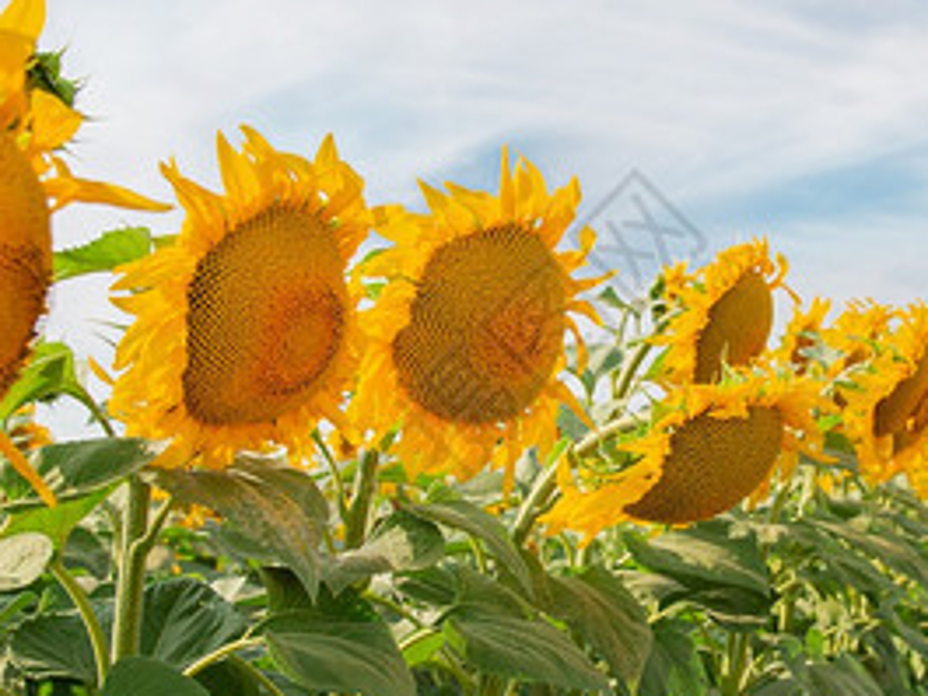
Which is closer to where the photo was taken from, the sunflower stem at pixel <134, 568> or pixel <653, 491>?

Measured from the camera, the closer of the sunflower stem at pixel <134, 568> and pixel <653, 491> is the sunflower stem at pixel <134, 568>.

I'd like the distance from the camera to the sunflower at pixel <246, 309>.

From the lens, the sunflower at pixel <246, 309> is about 1.49 m away.

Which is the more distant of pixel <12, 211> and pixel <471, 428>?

Seen from the camera, of pixel <12, 211> and pixel <471, 428> the further one is pixel <471, 428>.

